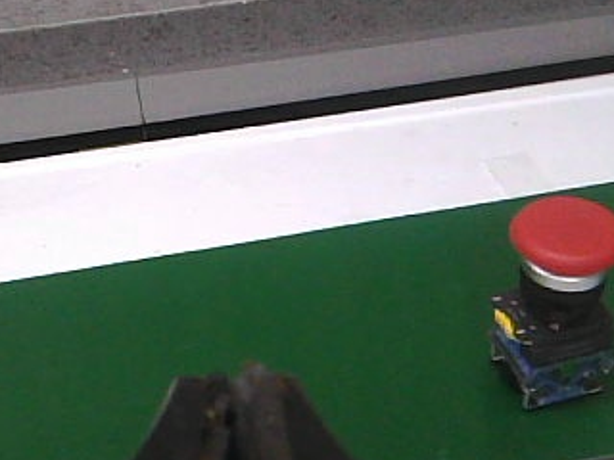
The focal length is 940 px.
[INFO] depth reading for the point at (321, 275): 42.9 cm
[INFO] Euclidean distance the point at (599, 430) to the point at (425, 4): 33.2 cm
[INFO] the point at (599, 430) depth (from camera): 35.8 cm
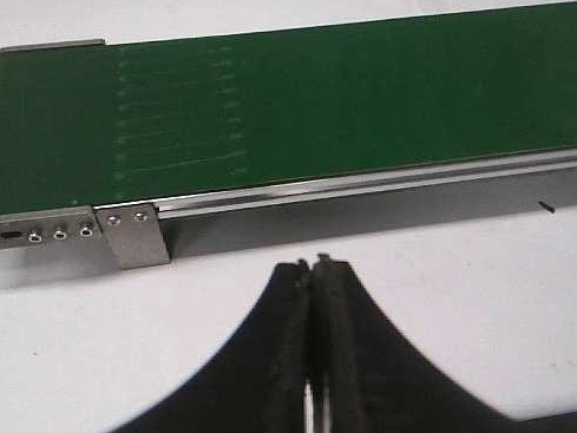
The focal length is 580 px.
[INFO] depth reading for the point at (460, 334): 37.7 cm
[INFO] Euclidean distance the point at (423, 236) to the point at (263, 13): 28.8 cm
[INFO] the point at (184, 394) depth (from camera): 7.4 cm
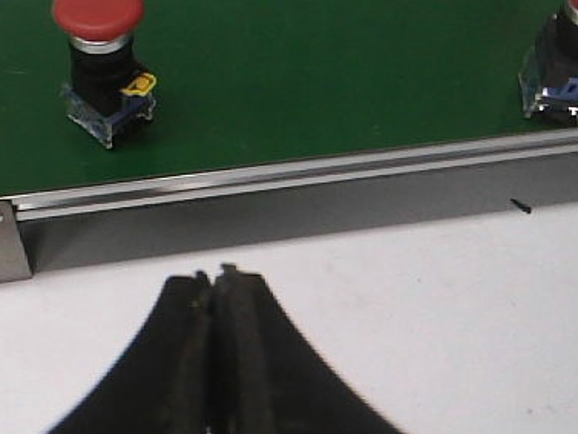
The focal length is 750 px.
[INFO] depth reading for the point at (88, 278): 39.5 cm
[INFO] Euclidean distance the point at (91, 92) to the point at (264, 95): 9.4 cm
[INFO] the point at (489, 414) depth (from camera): 37.9 cm
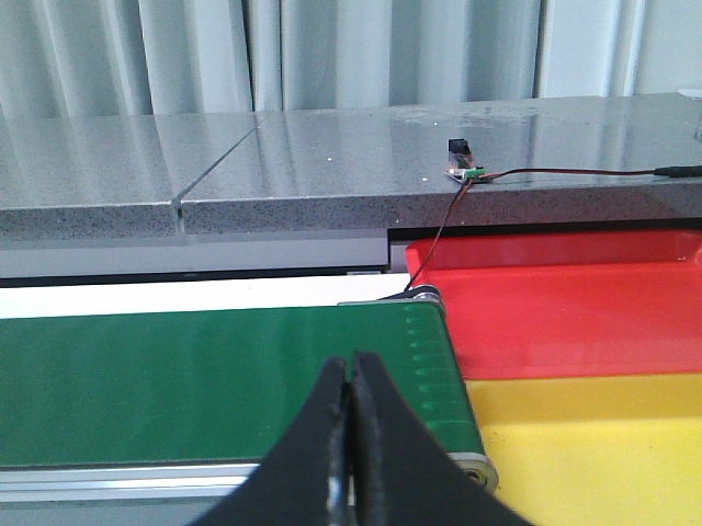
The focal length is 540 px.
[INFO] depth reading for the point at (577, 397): 36.8 cm
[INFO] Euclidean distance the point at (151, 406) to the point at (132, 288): 32.9 cm
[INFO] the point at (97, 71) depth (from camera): 119.0 cm
